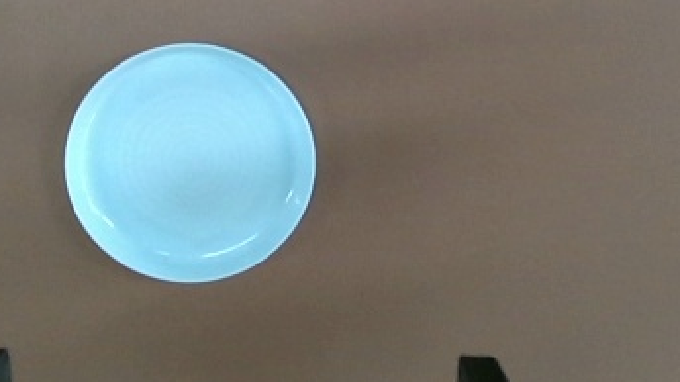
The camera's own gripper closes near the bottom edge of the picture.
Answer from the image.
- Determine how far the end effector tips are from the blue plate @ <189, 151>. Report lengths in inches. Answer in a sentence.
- The gap is 16.6in.
